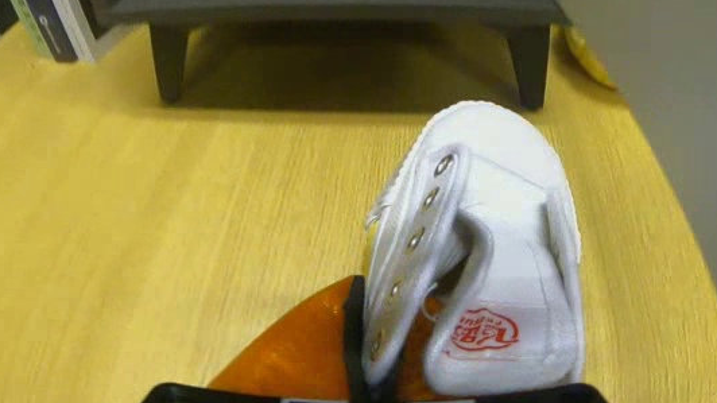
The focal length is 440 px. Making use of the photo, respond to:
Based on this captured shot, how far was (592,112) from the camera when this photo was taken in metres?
0.315

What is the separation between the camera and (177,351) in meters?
0.222

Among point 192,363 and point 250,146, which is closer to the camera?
point 192,363

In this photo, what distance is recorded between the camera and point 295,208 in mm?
274

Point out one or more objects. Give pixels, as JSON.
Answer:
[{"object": "white shoe", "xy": [485, 241]}]

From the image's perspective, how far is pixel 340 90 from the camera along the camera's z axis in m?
0.332

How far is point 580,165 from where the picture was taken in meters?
0.287

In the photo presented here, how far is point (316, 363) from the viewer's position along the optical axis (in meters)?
0.106

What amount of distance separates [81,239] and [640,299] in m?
0.359

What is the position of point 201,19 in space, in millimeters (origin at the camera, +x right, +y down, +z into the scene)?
(-99, -122, 236)

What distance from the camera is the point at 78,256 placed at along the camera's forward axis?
0.828ft

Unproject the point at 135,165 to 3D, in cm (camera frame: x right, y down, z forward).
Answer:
(-16.3, -2.3, 29.5)

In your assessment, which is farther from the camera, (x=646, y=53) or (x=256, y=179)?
(x=256, y=179)

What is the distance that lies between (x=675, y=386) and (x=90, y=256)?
1.216ft

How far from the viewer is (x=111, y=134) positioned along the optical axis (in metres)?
0.313

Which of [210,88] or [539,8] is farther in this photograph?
[210,88]

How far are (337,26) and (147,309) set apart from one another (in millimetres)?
323

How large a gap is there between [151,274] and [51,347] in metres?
0.097
